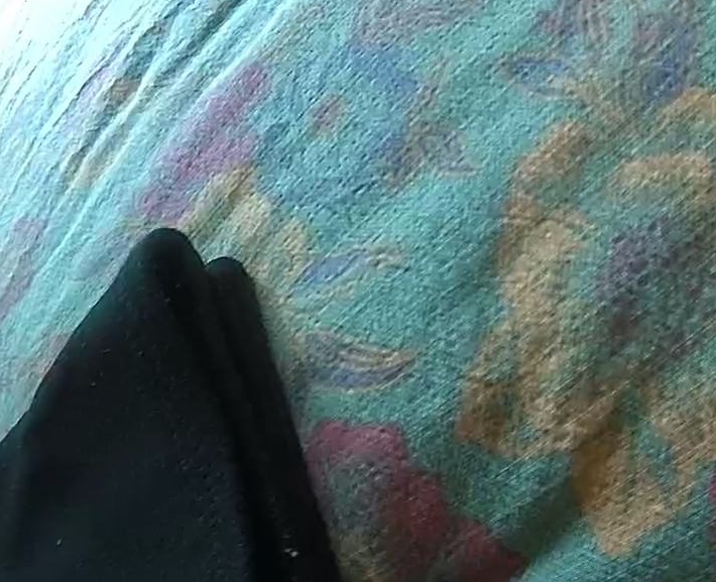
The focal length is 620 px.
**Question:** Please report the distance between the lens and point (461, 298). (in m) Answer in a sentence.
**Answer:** From where the picture was taken, point (461, 298) is about 0.127 meters away.

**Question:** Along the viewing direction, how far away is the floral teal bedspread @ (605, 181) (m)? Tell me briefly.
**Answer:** The depth at the floral teal bedspread @ (605, 181) is 0.116 meters.

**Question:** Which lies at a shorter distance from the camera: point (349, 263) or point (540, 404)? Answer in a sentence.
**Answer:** For point (349, 263) versus point (540, 404), closer to the camera is point (540, 404).

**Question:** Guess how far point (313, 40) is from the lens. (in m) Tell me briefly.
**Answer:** Point (313, 40) sits 0.195 meters from the camera.

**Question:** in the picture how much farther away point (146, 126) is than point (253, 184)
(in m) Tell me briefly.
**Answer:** Depth-wise, point (146, 126) exceeds point (253, 184) by 0.067 meters.

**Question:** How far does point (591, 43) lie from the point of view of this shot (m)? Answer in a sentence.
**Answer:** From the look of it, point (591, 43) is 0.128 meters from the camera.

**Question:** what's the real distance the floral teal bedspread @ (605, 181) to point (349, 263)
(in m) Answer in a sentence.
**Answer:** Between the floral teal bedspread @ (605, 181) and point (349, 263), the distance is 0.064 meters.

